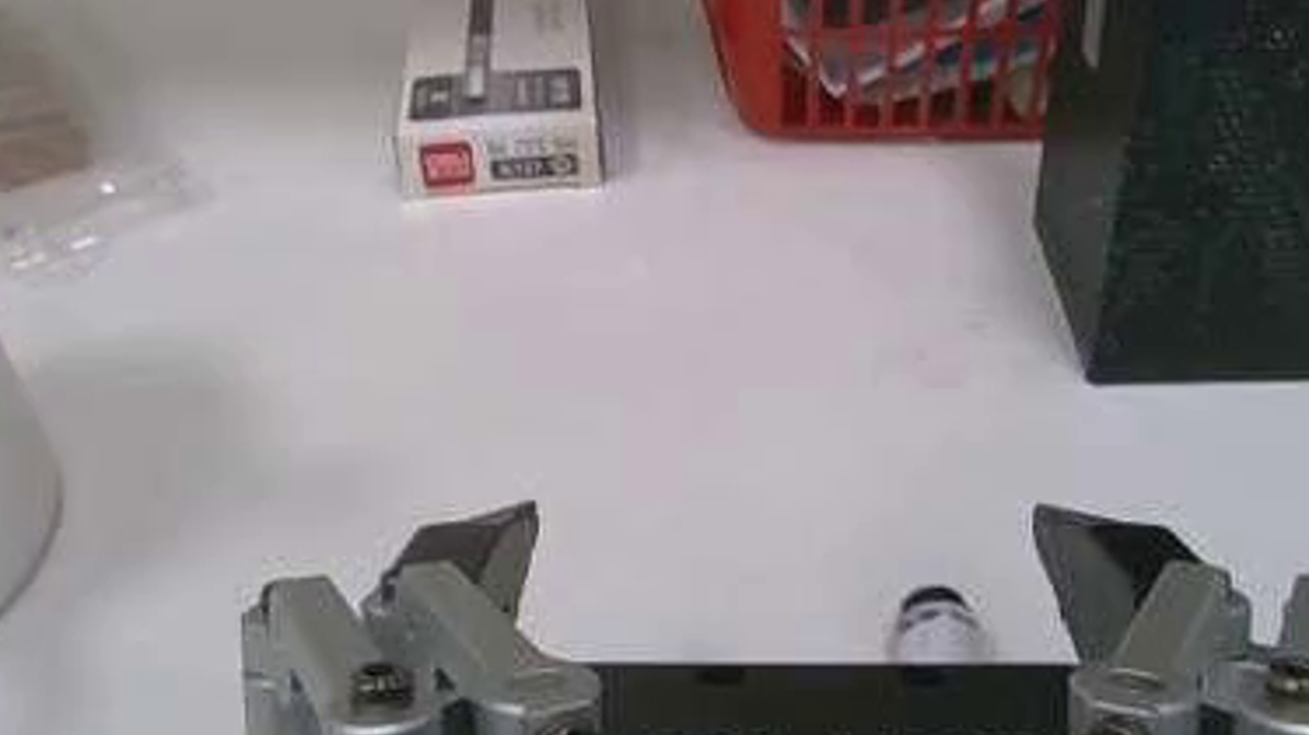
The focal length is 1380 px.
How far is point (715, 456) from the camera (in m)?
0.31
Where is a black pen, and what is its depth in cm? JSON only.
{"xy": [932, 614], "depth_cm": 26.3}
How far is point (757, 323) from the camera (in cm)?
34.6
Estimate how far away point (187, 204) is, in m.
0.40
